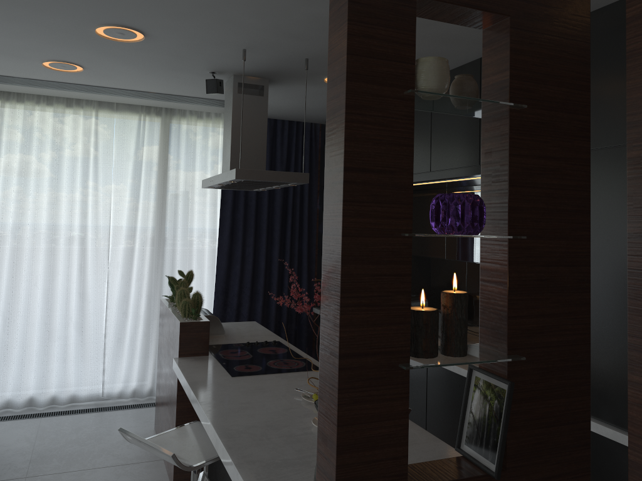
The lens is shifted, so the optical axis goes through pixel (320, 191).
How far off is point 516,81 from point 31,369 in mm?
4561

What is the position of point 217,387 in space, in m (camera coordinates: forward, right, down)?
(2.66, -0.50, 0.95)

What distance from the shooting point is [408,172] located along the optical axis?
1267mm

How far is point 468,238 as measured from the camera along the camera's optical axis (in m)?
3.98

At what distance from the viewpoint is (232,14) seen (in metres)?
2.66

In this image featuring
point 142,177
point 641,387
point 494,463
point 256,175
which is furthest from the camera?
point 142,177

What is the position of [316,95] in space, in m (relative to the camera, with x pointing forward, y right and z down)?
(4.27, -0.03, -0.74)

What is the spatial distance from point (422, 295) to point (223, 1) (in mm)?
1759

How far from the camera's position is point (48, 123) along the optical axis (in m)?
4.65

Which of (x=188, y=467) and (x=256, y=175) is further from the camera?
(x=256, y=175)

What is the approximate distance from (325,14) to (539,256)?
166cm

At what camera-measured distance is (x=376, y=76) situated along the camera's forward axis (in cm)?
125

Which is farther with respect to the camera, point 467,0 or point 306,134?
point 306,134

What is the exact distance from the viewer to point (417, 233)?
1244mm

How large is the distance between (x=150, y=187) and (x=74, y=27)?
219 cm

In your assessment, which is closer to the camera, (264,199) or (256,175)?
(256,175)

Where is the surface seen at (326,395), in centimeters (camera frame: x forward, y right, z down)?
(123, 1, 45)

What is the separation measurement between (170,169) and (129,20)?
2.36 m

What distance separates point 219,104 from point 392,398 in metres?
3.78

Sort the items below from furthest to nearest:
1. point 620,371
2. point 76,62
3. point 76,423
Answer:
1. point 76,423
2. point 76,62
3. point 620,371

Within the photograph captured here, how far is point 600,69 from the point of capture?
243 cm

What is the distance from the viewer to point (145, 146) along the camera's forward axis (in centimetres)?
494

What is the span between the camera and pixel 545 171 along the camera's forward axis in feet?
4.66
